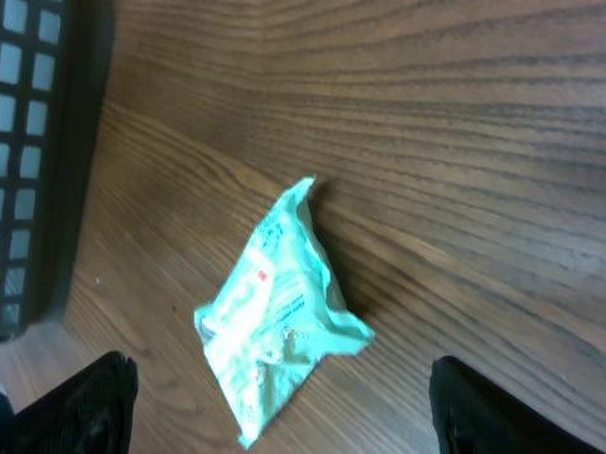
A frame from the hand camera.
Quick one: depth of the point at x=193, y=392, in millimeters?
273mm
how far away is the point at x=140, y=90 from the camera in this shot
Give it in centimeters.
31.5cm
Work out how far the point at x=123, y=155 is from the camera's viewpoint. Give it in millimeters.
333mm
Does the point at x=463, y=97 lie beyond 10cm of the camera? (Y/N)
Y
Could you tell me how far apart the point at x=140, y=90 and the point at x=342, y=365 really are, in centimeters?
25.5cm
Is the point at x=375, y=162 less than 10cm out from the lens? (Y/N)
N
